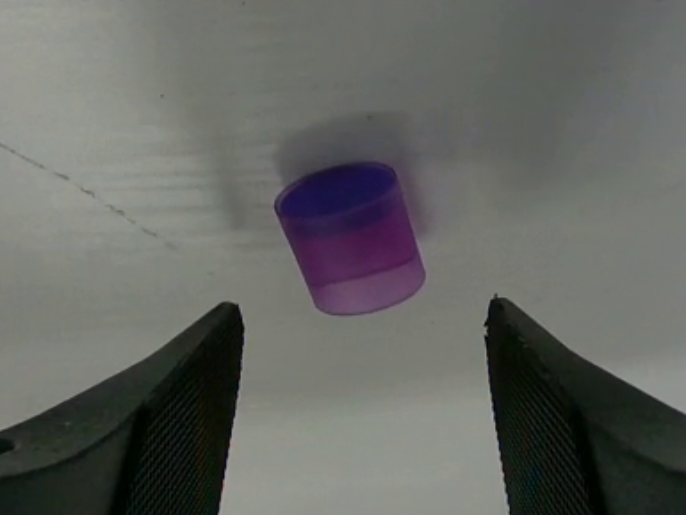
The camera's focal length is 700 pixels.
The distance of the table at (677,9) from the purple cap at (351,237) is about eight centimetres.
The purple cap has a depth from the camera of fourteen centimetres.
